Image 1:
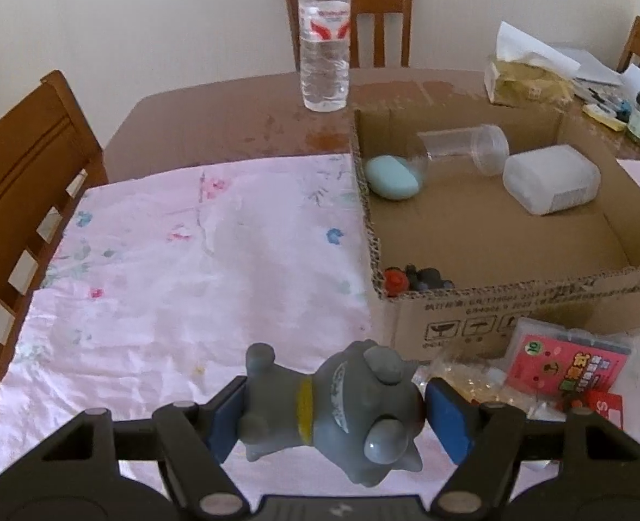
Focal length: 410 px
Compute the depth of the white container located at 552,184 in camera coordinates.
31.8 cm
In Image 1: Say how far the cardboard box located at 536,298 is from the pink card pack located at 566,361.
5.0 cm
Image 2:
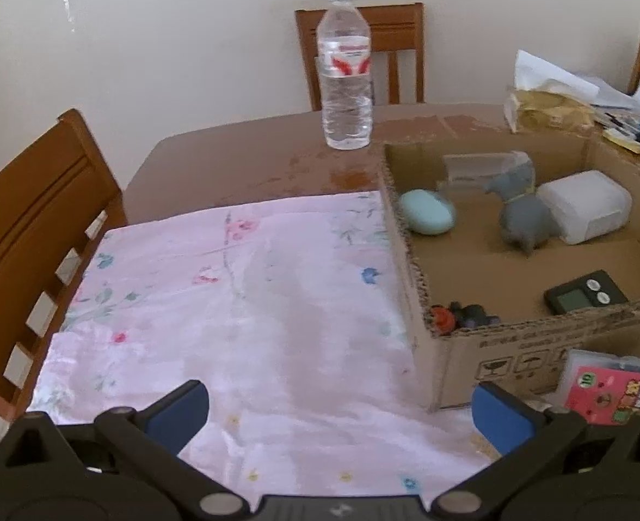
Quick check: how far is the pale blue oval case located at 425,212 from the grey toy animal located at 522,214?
8.4 cm
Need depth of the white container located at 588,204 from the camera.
30.1 cm
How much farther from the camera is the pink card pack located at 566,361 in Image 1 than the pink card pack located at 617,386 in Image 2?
3.1 cm
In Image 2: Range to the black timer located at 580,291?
26.4 cm
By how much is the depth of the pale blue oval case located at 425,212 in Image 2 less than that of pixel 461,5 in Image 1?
74.5 cm
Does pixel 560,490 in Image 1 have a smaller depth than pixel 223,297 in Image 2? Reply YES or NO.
YES
